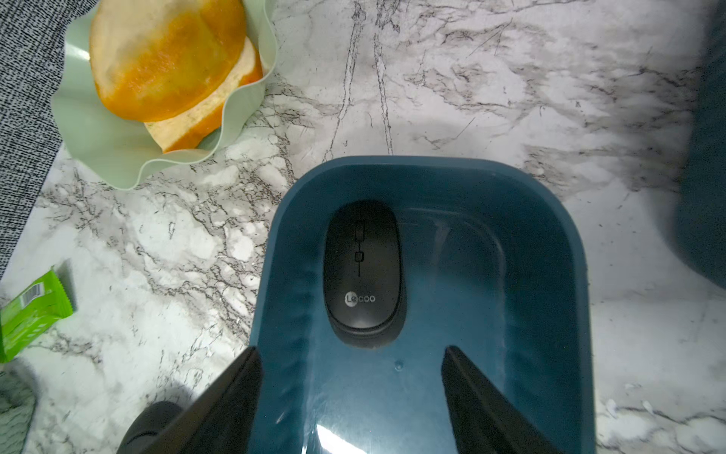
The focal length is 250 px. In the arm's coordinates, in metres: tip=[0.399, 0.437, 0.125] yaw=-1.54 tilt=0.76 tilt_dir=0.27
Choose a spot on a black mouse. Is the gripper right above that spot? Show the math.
Black mouse: pixel (364, 292)
Spot straight below the gripper: (381, 338)
Error right in the image ≈ -0.010 m
Error up in the image ≈ 0.027 m
Image right, in the arm's axes = (cos(yaw), sin(yaw)) = (cos(-1.54), sin(-1.54)) = (0.031, -1.000)
Image up, in the arm's axes = (-sin(yaw), cos(yaw)) = (1.000, 0.031)
Move = error right · image right + error up · image up = -0.010 · (0.031, -1.000) + 0.027 · (1.000, 0.031) = (0.027, 0.011) m
New position = tip + move = (0.399, 0.437) + (0.027, 0.011) = (0.426, 0.448) m
Distance to move = √(0.027² + 0.011²) = 0.029 m
Lined up (within 0.02 m)? 0.029 ≥ 0.02, so no
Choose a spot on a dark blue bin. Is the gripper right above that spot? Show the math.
Dark blue bin: pixel (495, 273)
Spot straight below the gripper: (381, 338)
Error right in the image ≈ 0.079 m
Error up in the image ≈ 0.041 m
Image right, in the arm's axes = (cos(yaw), sin(yaw)) = (cos(-1.54), sin(-1.54)) = (0.031, -1.000)
Image up, in the arm's axes = (-sin(yaw), cos(yaw)) = (1.000, 0.031)
Move = error right · image right + error up · image up = 0.079 · (0.031, -1.000) + 0.041 · (1.000, 0.031) = (0.043, -0.078) m
New position = tip + move = (0.399, 0.437) + (0.043, -0.078) = (0.442, 0.359) m
Distance to move = √(0.043² + (-0.078)²) = 0.089 m
Lined up (within 0.02 m)? 0.089 ≥ 0.02, so no
